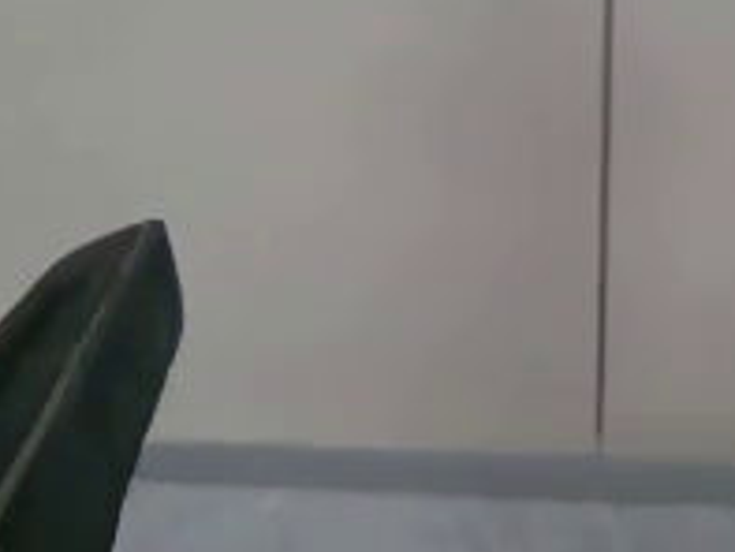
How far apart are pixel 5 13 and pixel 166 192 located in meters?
0.13

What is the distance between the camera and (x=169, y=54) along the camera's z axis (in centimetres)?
64.7

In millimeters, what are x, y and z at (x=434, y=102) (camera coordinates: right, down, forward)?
(37, -91, 643)

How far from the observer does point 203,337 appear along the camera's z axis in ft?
2.62

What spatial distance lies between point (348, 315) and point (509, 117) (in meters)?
0.18

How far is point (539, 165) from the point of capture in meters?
0.66

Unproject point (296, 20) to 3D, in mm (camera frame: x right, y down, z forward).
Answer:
(-33, -127, 621)

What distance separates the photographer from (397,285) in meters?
0.74

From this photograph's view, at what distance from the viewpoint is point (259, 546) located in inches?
37.76

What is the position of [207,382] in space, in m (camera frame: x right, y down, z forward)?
(-0.103, 0.071, 0.828)

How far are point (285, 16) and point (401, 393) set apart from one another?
0.950ft

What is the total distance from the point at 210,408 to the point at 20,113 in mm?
250

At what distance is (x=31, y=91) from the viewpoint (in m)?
0.68

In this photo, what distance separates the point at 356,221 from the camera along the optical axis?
710 mm

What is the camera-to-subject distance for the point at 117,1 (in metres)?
0.63

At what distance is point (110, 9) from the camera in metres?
0.63

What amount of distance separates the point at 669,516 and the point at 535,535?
0.11 meters

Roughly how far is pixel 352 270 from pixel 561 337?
137 mm
